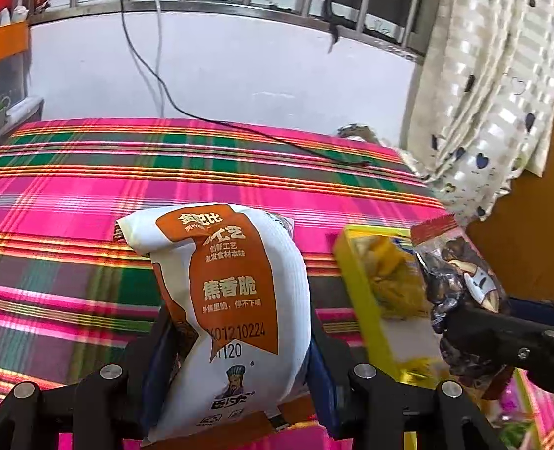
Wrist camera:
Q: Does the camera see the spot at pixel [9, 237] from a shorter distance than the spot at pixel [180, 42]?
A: Yes
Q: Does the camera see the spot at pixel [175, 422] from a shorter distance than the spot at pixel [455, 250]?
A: Yes
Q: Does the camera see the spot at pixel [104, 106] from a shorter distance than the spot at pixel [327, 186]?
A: No
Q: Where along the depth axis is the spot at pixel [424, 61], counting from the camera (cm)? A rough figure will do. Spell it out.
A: Sixty-four centimetres
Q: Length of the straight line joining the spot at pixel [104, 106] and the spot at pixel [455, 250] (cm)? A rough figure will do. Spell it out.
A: Seventy-eight centimetres
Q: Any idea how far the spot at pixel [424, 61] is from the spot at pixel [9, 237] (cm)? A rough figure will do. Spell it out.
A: Eighty-nine centimetres
